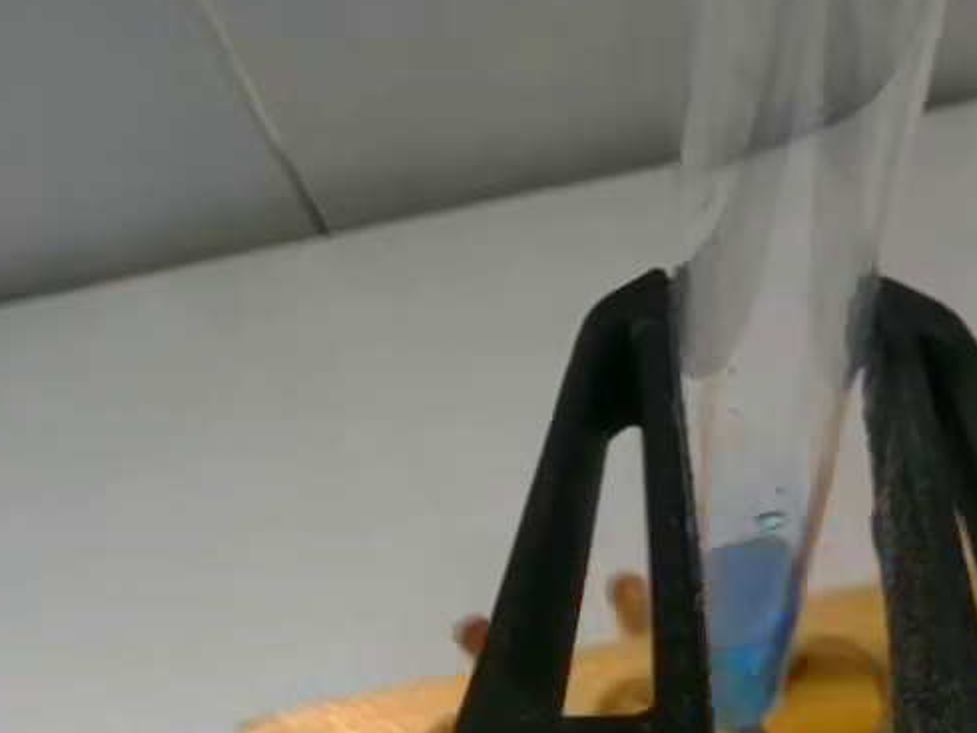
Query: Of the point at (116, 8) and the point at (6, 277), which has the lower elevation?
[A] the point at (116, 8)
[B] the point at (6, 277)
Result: [B]
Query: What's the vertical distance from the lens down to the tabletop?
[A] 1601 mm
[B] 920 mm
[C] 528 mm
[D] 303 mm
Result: [D]
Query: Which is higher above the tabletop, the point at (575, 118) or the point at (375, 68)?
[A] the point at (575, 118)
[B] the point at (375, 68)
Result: [B]
